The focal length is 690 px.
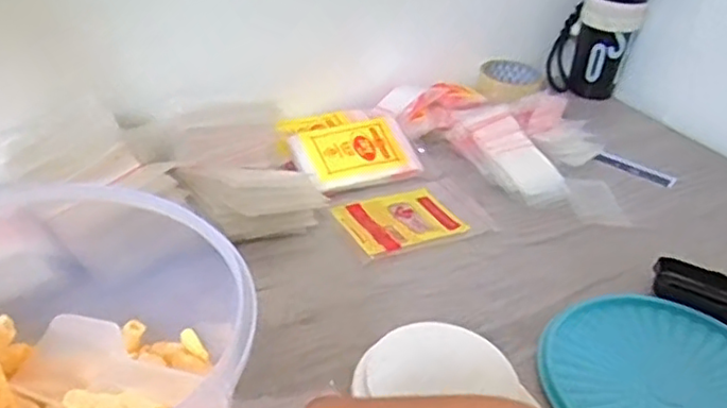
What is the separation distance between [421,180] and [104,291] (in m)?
0.364

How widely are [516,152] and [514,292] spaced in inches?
7.70

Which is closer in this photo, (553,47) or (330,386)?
(330,386)

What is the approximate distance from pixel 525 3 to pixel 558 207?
1.334ft

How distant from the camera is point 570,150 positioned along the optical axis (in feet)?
2.837

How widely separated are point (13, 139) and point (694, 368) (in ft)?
2.104

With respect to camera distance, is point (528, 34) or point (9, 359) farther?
point (528, 34)

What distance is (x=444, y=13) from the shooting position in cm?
116.2

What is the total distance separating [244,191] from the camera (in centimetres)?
65.2

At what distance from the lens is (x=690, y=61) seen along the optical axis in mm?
1001

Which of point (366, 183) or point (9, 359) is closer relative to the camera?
point (9, 359)

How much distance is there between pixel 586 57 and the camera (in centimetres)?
98.9

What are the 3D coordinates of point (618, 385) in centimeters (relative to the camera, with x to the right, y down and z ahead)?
(21.1, 15.0, 57.3)

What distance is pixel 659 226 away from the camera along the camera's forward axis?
2.610 ft

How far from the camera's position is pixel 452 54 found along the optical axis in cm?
119.6

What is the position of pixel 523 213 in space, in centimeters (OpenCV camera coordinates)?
(17.6, 1.0, 76.0)

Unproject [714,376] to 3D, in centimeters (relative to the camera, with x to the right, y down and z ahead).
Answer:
(30.0, 14.7, 59.1)

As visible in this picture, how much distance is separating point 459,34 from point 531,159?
44.7 cm

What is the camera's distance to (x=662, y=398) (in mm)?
570

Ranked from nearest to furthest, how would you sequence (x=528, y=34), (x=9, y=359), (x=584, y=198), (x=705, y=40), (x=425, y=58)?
(x=9, y=359), (x=584, y=198), (x=705, y=40), (x=528, y=34), (x=425, y=58)

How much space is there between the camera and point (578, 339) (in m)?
0.601

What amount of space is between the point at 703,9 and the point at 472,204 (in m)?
0.436

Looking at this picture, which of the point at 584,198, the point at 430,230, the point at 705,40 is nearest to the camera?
the point at 430,230
